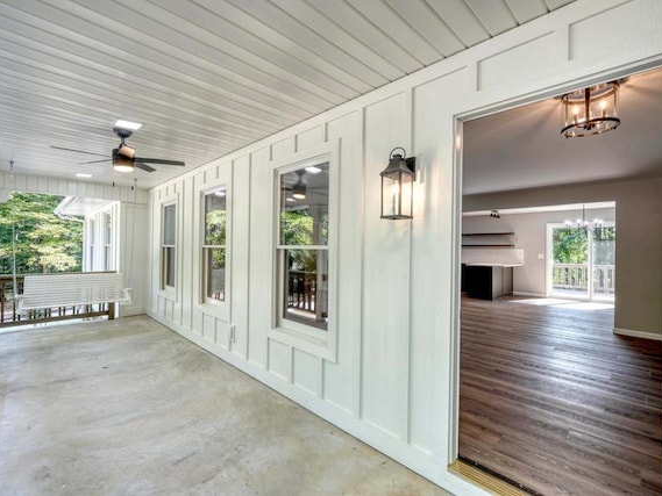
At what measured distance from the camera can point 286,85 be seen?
2.48 meters

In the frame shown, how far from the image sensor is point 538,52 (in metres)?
1.74

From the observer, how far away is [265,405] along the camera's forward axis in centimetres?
313

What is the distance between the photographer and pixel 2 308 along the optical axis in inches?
226

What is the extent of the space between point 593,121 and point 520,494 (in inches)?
103

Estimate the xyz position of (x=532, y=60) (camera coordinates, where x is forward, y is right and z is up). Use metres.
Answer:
(1.76, 1.05, 0.98)

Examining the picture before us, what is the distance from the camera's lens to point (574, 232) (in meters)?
9.34

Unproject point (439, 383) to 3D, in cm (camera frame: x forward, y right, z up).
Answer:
(210, 67, -85)

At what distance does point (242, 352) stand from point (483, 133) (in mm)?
3609

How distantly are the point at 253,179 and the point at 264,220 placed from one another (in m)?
0.56

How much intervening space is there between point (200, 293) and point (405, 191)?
3632 mm

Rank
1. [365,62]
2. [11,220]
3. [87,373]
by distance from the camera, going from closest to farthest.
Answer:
[365,62] < [87,373] < [11,220]

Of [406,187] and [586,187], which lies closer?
[406,187]

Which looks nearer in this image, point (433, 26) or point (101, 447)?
point (433, 26)

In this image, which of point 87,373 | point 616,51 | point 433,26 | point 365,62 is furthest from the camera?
point 87,373

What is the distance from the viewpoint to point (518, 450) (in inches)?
92.9

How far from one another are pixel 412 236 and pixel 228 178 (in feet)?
9.20

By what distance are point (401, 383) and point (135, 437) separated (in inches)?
81.5

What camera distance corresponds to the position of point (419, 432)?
223 centimetres

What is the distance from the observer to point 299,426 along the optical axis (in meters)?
2.77

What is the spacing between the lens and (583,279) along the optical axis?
9.14 m

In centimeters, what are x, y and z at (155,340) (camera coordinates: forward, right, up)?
(513, -267, -141)

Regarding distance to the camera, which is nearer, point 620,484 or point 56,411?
point 620,484
